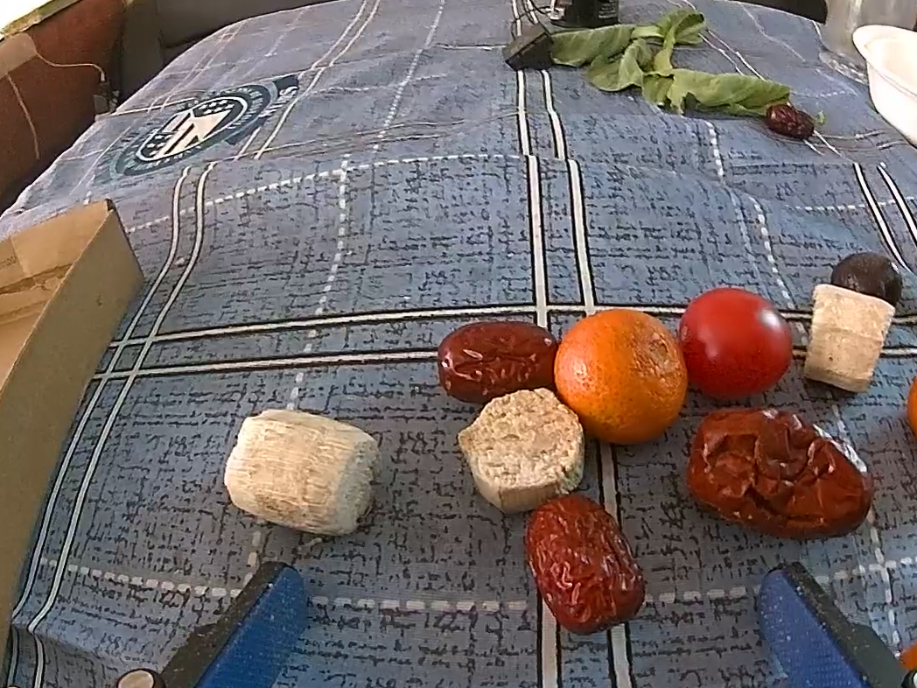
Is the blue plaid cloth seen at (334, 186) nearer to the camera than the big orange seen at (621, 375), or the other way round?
The big orange, by the look of it.

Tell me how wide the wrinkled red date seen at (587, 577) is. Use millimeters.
20 mm

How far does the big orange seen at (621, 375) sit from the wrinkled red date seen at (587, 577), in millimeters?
I get 44 mm.

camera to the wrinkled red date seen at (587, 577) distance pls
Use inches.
It's 3.9 in away.

